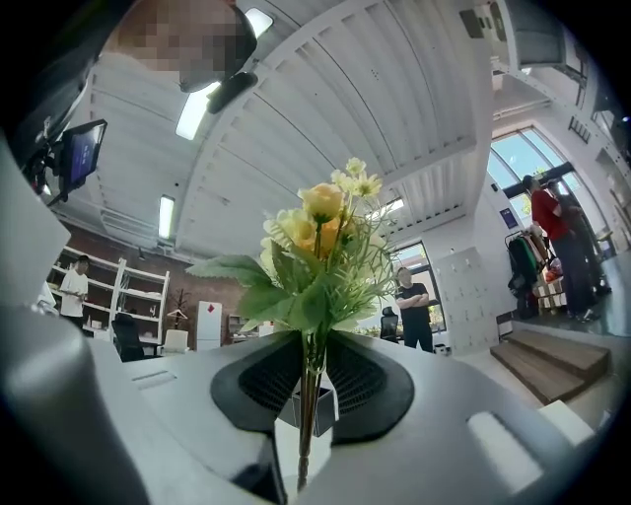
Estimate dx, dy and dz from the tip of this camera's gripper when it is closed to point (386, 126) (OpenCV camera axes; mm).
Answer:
(809, -1525, 1163)

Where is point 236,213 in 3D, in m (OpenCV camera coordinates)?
(-1.398, -0.766, 2.383)

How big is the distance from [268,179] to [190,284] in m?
3.230

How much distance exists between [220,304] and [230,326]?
84.9 centimetres

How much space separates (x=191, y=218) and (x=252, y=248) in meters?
1.585

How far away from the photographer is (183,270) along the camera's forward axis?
9.776ft

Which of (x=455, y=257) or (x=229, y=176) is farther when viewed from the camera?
(x=455, y=257)

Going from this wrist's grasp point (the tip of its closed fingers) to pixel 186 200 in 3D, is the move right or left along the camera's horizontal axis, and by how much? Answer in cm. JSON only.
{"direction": "left", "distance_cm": 183.4}

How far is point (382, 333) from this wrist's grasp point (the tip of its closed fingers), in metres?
3.229

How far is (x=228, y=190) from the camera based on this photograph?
6.275 ft

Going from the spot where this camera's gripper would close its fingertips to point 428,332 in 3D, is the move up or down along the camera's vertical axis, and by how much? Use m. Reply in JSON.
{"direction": "down", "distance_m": 0.897}

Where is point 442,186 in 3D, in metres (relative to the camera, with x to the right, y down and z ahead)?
(2.267, -1.262, 2.056)

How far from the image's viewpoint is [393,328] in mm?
2460

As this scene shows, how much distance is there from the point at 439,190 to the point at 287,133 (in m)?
2.712

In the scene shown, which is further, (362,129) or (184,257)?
(184,257)

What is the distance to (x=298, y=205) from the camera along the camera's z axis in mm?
2402

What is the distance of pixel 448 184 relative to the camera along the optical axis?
78.79 inches

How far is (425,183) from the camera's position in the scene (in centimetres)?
203.7

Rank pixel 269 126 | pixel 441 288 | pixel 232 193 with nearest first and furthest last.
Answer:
1. pixel 269 126
2. pixel 232 193
3. pixel 441 288

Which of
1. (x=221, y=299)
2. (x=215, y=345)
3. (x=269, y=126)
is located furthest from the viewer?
(x=221, y=299)

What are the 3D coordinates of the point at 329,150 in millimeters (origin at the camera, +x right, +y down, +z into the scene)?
(167, -1281, 1562)

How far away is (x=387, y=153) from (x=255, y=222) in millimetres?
2442

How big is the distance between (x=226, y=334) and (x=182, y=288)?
161.7 centimetres

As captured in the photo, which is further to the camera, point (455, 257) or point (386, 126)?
point (455, 257)

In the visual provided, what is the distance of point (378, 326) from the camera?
3403mm

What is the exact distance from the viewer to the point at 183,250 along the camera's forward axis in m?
3.047

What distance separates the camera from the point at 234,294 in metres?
3.869
